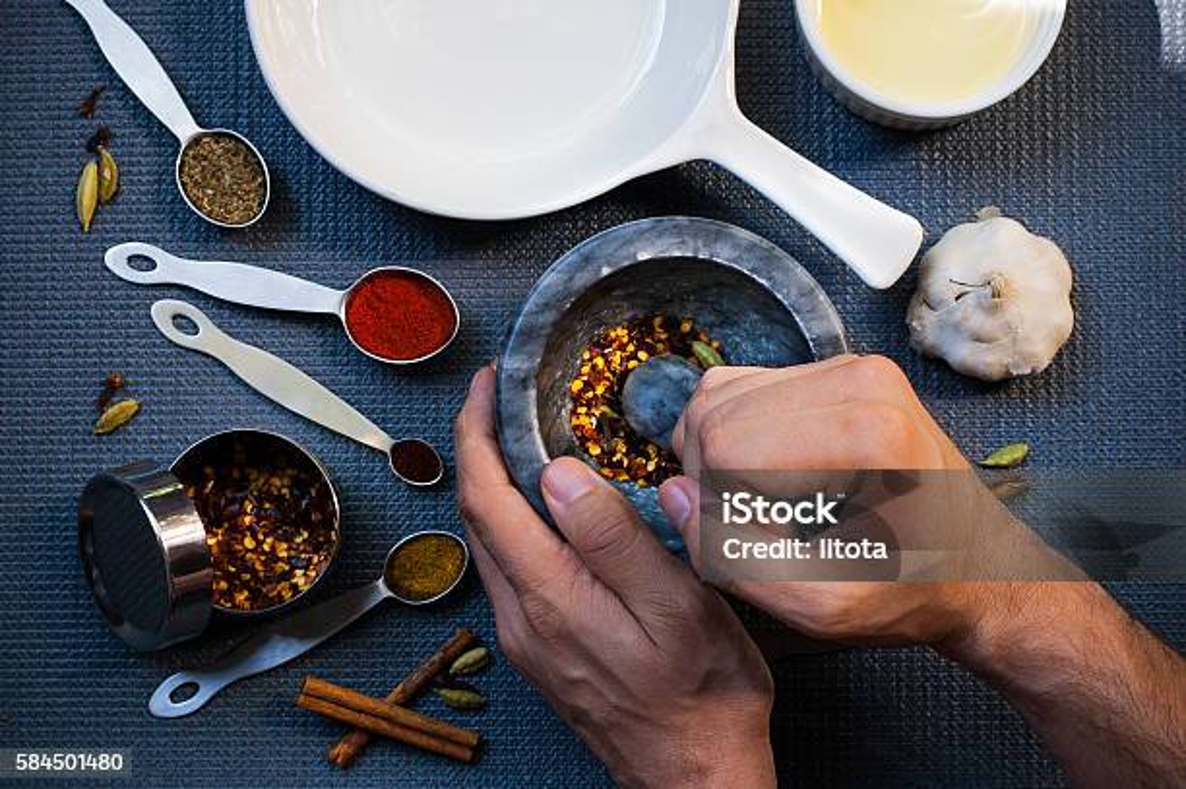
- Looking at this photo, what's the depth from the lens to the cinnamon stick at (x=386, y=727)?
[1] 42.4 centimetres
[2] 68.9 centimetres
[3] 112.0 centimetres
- [2]
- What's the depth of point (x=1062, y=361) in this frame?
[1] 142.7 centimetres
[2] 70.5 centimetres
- [2]
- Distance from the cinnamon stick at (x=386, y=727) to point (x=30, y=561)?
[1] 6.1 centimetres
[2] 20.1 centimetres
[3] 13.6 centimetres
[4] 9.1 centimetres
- [3]
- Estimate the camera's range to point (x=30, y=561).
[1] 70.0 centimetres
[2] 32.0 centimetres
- [1]
